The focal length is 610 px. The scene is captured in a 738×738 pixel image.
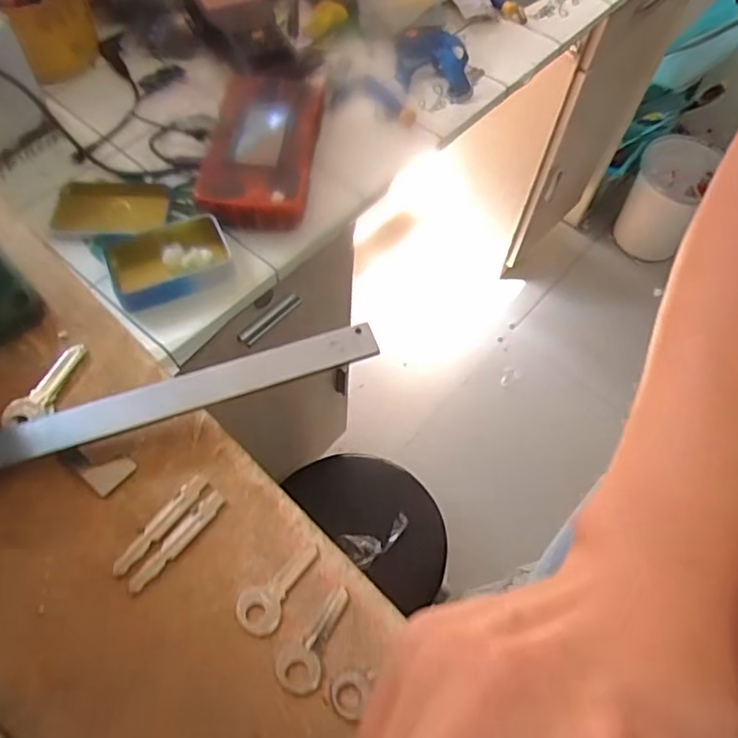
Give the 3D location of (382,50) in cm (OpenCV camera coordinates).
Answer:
(1.5, -34.9, 66.8)

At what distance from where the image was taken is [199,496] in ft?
0.89

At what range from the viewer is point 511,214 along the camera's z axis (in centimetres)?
134.4

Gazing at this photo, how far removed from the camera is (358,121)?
0.61 meters

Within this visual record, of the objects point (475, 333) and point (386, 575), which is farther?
point (475, 333)

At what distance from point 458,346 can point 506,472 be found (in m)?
0.38

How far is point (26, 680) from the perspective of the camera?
0.760 feet

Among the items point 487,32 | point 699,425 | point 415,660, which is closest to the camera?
point 415,660

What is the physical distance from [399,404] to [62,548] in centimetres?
102.4

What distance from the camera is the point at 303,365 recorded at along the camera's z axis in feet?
0.94

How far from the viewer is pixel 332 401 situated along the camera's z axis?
0.93 meters

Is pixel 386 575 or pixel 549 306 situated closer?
pixel 386 575

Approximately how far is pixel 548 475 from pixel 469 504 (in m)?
0.18

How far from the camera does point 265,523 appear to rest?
26.8cm

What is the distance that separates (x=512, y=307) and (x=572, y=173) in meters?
0.33

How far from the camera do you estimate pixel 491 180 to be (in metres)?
1.29

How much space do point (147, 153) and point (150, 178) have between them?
30 millimetres

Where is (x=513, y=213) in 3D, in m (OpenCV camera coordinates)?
(0.319, -0.343, 1.342)

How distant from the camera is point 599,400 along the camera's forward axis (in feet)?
4.38

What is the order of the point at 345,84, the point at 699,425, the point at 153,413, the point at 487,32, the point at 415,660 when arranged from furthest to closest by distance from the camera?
1. the point at 487,32
2. the point at 345,84
3. the point at 153,413
4. the point at 699,425
5. the point at 415,660

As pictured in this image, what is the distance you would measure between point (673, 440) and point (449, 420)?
1086mm

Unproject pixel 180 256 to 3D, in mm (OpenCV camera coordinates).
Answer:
(-163, -97, 527)

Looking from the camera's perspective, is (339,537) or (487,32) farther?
(339,537)
